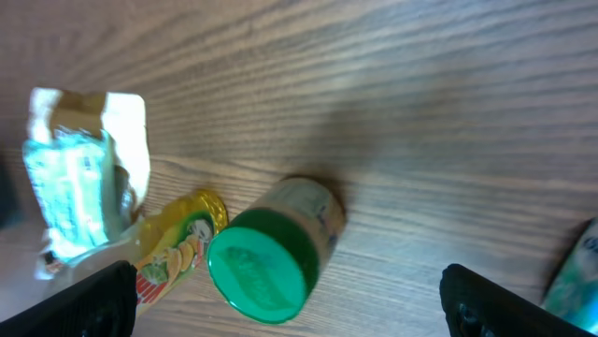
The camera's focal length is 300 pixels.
Looking at the picture, what's the actual width of the green-lidded jar at column 271, row 251? In cm, please. Just the number.
5.9

Quick one: depth of the teal packet at column 69, row 164? In cm, please. Just the number.
28.6

what length is the green-lidded jar at column 271, row 251
In cm, please. Just the number.
9.9

Estimate depth: the green-lidded jar at column 271, row 251. In cm, please. Just the number.
16.4

